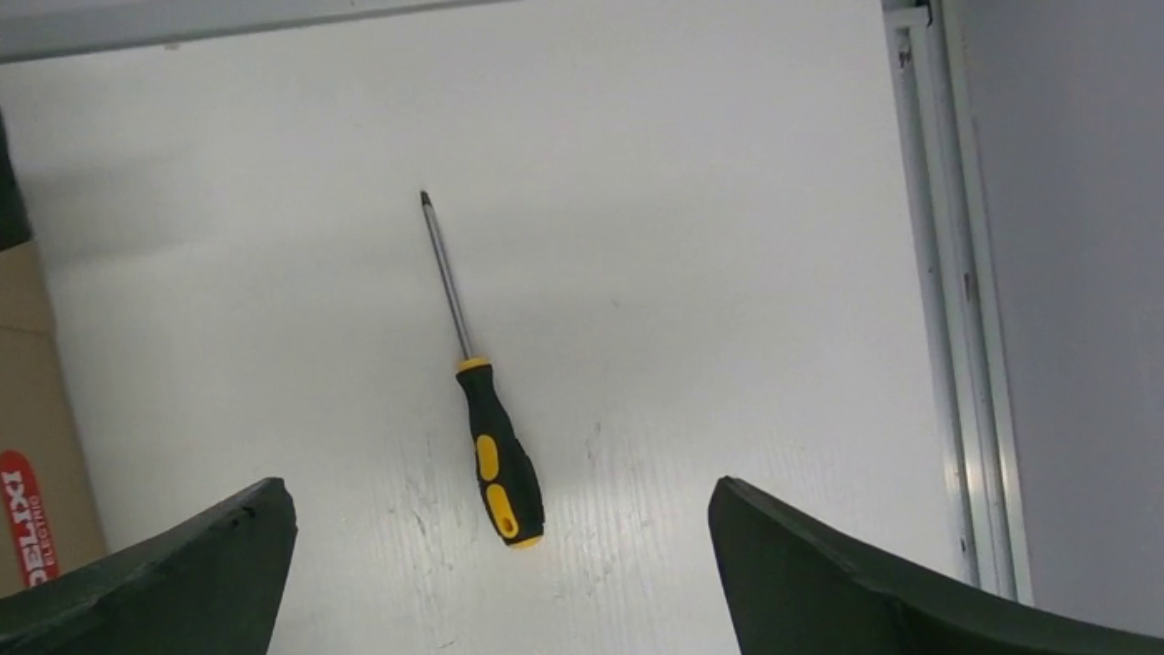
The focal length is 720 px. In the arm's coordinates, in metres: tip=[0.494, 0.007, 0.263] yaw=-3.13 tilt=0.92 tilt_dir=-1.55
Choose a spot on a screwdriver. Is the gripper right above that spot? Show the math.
Screwdriver: pixel (511, 494)
Spot straight below the gripper: (515, 454)
Error right in the picture ~ -0.002 m
Error up in the picture ~ -0.020 m
Picture right, in the arm's axes = (cos(yaw), sin(yaw)) = (cos(-3.13), sin(-3.13)) = (-1.000, -0.012)
Picture up, in the arm's axes = (-sin(yaw), cos(yaw)) = (0.012, -1.000)
Move = error right * picture right + error up * picture up = -0.002 * (-1.000, -0.012) + (-0.020) * (0.012, -1.000) = (0.002, 0.020) m
Target = tip + move = (0.494, 0.007) + (0.002, 0.020) = (0.496, 0.027) m
Length of the move = sqrt(0.002**2 + 0.020**2) = 0.02010 m
Lined up (within 0.02 m)? 0.02010 >= 0.02, so no
